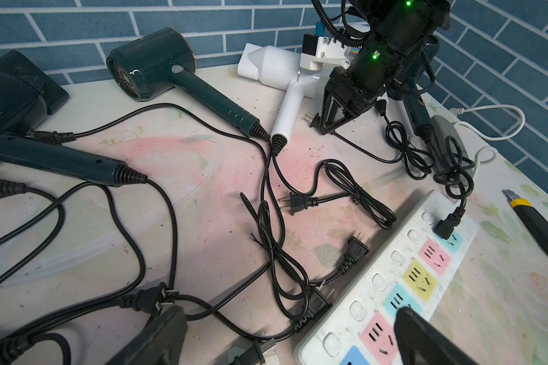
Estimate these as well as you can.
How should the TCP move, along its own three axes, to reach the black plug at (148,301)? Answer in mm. 133 millimeters left, 98 millimeters down, 75 millimeters forward
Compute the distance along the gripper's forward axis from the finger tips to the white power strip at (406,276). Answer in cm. About 11.8 centimeters
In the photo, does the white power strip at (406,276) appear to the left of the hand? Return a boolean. False
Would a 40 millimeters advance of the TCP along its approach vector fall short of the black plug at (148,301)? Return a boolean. True
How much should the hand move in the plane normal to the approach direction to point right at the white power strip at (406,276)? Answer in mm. 133 millimeters right, 118 millimeters down
